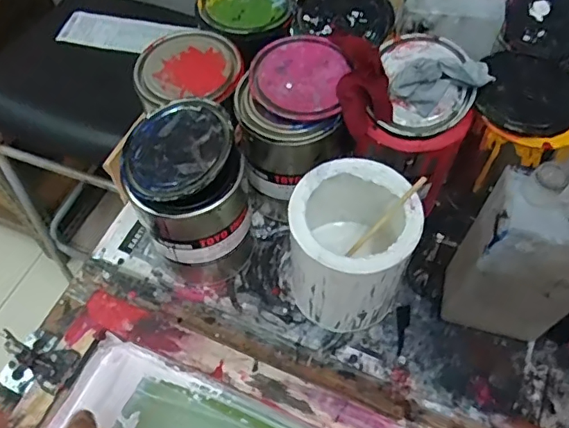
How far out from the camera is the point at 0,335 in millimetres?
1305

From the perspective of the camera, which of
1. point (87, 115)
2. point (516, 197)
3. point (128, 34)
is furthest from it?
point (87, 115)

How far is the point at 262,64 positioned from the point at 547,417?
424 millimetres

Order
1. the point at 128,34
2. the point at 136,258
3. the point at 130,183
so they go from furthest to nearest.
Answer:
1. the point at 128,34
2. the point at 136,258
3. the point at 130,183

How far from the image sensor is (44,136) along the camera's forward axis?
84.6cm

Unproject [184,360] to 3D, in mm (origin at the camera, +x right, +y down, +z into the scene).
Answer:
(-89, 130, 462)

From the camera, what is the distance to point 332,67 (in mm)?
499

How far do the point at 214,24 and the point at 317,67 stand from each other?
0.130 meters

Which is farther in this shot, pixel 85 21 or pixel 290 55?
pixel 85 21

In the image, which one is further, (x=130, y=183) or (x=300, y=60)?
(x=300, y=60)

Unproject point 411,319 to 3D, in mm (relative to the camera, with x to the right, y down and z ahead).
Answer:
(131, 109, 540)

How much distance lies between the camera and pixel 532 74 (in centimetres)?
49.5

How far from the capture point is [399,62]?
1.613ft

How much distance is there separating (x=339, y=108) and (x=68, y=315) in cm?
34.3

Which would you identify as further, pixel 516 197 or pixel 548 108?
pixel 548 108

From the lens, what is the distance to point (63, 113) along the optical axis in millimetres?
1179

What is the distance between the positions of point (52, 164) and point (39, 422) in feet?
1.697

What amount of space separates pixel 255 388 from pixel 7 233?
1221 millimetres

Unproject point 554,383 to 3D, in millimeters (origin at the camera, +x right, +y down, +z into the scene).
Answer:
(257, 161, 498)

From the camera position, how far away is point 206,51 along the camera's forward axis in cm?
53.1

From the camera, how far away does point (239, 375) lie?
0.450 meters

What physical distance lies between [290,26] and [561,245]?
0.341m

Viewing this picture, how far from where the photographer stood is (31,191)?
4.058ft
